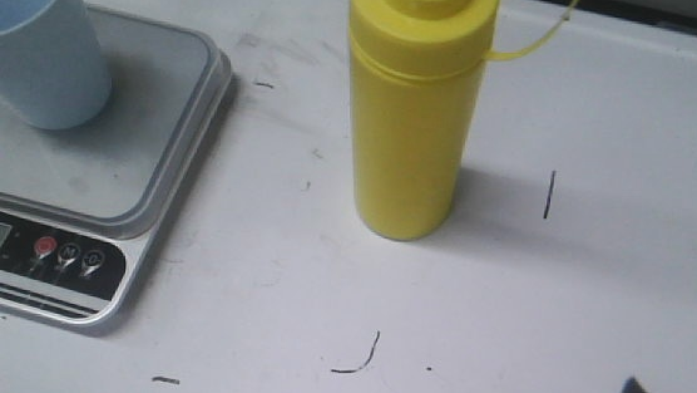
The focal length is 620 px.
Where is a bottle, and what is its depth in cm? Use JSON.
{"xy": [419, 48], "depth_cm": 24.4}
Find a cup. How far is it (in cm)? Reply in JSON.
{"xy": [54, 72], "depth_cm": 31.6}
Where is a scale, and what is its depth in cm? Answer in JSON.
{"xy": [88, 191], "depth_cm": 34.8}
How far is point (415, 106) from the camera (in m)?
0.272
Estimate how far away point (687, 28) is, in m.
0.478
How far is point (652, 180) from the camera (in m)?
0.419
